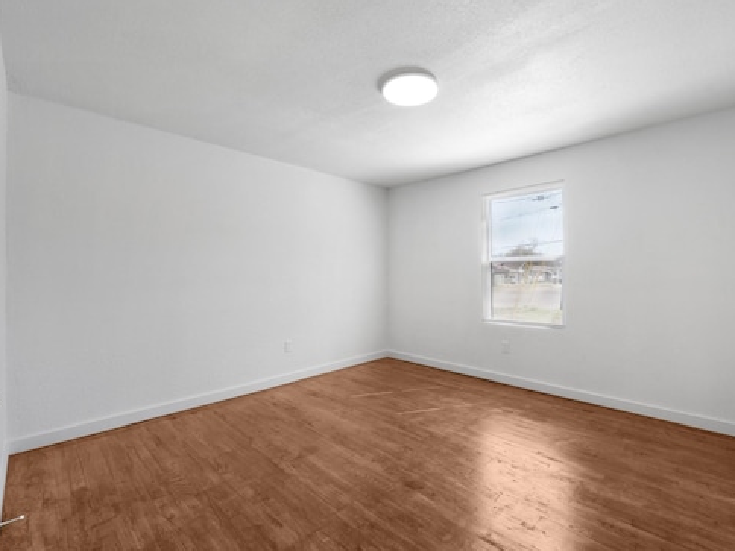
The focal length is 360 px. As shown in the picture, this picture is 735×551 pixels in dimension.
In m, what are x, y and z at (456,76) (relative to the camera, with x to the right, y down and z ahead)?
(0.60, -1.32, 2.44)

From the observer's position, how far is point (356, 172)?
15.4ft

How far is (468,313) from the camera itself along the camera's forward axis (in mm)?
4536

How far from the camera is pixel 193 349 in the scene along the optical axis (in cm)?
353

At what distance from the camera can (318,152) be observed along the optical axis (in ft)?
13.0

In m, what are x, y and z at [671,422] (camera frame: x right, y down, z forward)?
(2.58, 1.25, 2.96)

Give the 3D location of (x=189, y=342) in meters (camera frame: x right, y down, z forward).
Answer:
(-1.69, 0.64, 3.50)

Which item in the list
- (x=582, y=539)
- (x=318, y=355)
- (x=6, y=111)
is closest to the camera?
(x=582, y=539)

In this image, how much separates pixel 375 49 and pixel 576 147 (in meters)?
2.50

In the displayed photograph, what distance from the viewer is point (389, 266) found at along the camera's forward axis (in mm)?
5524

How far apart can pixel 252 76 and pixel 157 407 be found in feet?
9.31

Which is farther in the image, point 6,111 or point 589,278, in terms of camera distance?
point 589,278

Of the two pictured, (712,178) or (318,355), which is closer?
(712,178)

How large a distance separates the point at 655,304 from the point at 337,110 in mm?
3189

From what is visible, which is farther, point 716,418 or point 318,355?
point 318,355

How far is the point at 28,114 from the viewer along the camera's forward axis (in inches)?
109

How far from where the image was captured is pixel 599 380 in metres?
3.41

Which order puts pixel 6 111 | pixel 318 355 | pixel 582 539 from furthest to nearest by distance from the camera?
pixel 318 355, pixel 6 111, pixel 582 539

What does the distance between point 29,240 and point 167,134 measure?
4.56 feet

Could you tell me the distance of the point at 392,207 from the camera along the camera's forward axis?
5479mm

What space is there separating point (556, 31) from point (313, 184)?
10.2 ft

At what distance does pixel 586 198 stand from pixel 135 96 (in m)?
3.99

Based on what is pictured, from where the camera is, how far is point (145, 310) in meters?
3.26
